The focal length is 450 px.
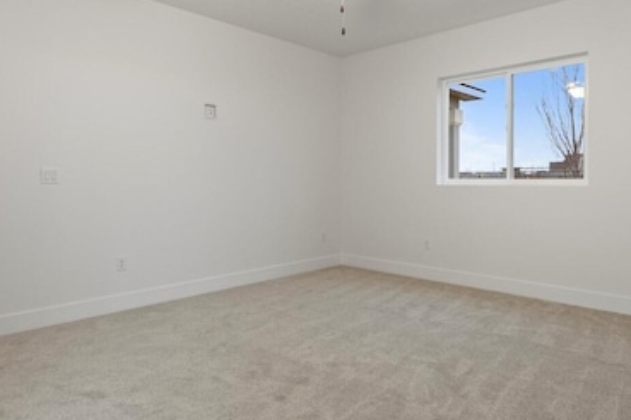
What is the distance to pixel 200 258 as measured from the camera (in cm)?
470

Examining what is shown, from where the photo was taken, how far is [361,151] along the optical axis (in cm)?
579

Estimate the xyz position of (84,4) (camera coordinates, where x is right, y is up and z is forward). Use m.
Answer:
(-1.89, 1.71, 3.85)

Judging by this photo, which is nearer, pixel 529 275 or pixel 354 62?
pixel 529 275

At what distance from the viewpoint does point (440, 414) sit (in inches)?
86.3

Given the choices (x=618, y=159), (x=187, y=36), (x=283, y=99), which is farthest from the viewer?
(x=283, y=99)

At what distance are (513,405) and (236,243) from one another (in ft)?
11.0

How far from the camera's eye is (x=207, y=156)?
15.5 ft

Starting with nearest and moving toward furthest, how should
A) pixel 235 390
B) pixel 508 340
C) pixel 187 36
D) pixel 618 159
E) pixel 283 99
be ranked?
pixel 235 390, pixel 508 340, pixel 618 159, pixel 187 36, pixel 283 99

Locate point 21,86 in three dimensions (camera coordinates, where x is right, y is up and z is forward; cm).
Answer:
(-221, 95, 360)

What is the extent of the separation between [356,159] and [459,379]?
3.68 m

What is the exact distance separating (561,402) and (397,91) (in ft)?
12.9

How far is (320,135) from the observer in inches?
228

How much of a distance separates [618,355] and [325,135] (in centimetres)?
402

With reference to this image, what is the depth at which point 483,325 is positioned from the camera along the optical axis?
3481 millimetres

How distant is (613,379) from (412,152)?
3267mm

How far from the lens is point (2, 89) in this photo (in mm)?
3515

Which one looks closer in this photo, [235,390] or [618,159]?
[235,390]

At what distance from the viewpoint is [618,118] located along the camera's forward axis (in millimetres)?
3687

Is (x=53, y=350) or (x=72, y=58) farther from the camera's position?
(x=72, y=58)

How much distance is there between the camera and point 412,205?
5.28m

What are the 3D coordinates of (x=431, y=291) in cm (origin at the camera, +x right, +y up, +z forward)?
(121, -83, 460)

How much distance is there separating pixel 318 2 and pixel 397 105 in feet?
5.54
